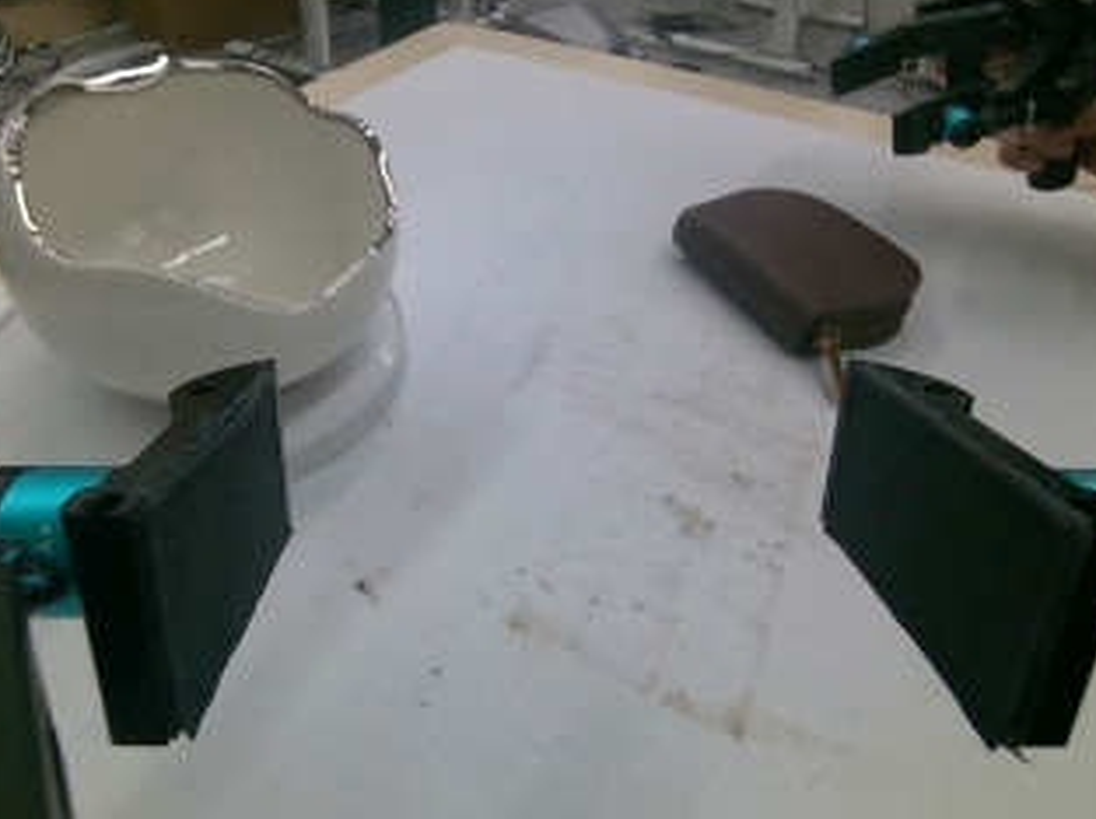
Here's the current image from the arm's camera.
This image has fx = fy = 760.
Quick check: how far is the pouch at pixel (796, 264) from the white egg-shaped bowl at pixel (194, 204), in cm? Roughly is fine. about 27 cm
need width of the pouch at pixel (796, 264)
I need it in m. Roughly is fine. about 0.11 m
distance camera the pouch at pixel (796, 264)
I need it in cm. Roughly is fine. about 35 cm
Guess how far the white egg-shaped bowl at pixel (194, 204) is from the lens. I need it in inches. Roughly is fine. about 12 in
